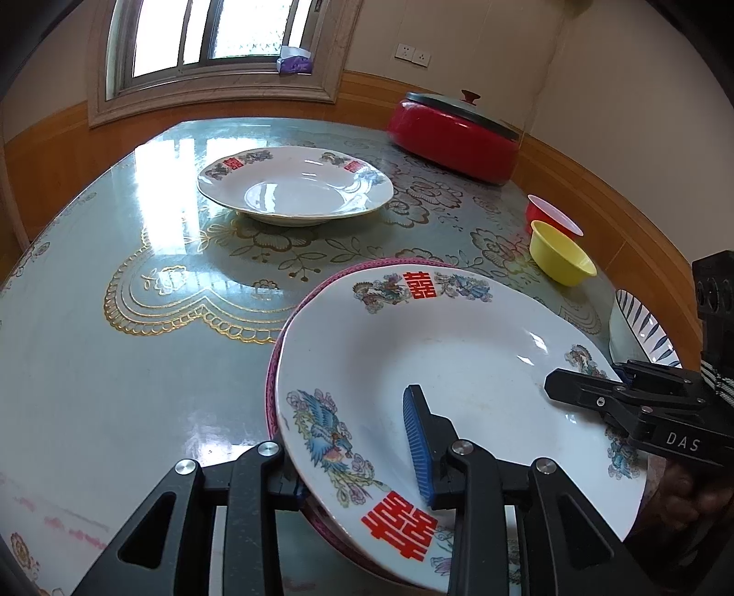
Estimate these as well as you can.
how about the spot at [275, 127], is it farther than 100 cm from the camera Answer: no
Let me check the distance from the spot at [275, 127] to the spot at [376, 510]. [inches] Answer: 27.9 in
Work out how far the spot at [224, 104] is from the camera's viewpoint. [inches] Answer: 36.2 in
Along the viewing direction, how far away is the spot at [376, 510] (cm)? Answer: 7.1 cm
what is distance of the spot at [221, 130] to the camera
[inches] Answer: 18.6 in
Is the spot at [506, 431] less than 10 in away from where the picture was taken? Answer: yes
